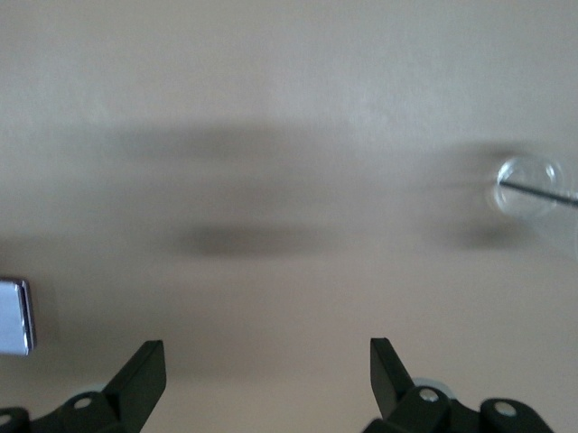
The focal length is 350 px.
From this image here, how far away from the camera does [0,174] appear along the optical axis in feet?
1.14

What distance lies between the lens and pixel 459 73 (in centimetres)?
30.6

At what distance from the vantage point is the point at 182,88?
319mm

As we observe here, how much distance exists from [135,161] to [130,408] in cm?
26.8

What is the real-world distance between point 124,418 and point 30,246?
336mm

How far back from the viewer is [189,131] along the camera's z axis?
0.33 metres

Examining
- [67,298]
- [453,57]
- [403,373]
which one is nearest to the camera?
[403,373]

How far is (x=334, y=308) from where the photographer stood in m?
0.37

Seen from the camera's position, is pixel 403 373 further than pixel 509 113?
No

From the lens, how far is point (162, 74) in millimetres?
317

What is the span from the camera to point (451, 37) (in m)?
0.30

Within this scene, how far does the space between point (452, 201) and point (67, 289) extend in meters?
0.41

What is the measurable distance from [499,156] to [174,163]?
1.005ft

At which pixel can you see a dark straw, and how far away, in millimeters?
(545,194), 304 millimeters

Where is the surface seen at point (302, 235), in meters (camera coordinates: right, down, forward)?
(0.012, 0.018, 0.348)

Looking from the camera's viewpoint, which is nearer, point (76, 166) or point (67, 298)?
point (76, 166)

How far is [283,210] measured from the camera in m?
0.34

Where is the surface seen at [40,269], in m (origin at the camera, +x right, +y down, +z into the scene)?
(-0.269, 0.055, 0.371)

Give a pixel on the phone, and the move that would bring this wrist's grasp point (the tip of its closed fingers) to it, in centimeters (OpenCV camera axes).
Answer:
(13, 317), offset (-28.6, 4.7, 20.7)
